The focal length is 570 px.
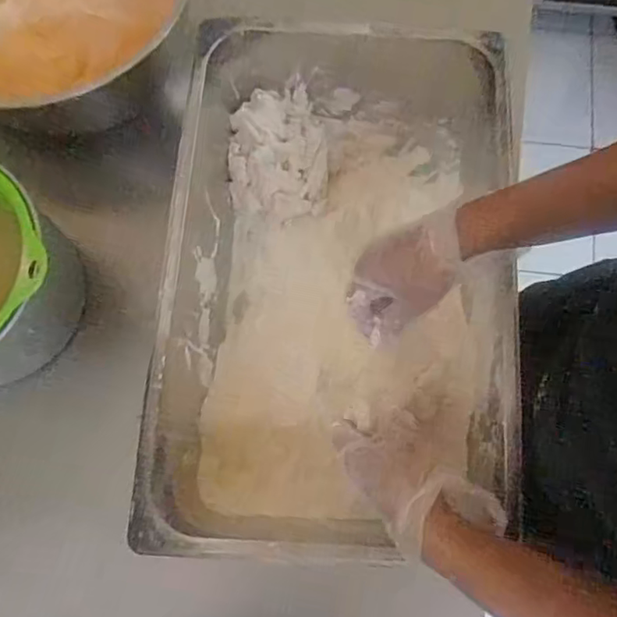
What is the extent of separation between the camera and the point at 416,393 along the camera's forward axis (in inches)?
22.50

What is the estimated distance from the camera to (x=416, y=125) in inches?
28.37

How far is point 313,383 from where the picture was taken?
0.62 m

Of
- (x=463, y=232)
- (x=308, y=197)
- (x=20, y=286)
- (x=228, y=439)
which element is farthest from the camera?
(x=308, y=197)

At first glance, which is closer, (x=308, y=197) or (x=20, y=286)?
(x=20, y=286)

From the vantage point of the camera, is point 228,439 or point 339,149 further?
point 339,149

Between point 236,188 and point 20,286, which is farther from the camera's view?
point 236,188

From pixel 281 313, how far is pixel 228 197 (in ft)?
0.50

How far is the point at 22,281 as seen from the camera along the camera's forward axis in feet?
1.81

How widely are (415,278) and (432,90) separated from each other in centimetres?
31.8

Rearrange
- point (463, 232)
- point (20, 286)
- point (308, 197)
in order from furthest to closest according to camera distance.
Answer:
1. point (308, 197)
2. point (20, 286)
3. point (463, 232)

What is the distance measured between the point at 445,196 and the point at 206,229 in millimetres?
296

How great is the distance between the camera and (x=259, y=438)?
0.63m

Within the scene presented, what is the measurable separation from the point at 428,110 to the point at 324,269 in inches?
9.52

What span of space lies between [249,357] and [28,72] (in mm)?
468

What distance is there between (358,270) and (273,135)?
0.26 m

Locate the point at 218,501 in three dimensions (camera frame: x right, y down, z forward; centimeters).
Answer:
(-8.9, 19.7, 59.1)

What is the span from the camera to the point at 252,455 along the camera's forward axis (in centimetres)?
62.3

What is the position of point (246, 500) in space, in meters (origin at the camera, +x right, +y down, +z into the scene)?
(-0.061, 0.198, 0.595)

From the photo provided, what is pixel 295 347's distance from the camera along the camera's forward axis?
0.65 metres

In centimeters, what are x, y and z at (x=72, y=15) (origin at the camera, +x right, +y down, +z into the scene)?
(-28.6, -36.2, 72.6)

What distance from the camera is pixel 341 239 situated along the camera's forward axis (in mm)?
695

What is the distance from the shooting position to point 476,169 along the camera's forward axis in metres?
0.70
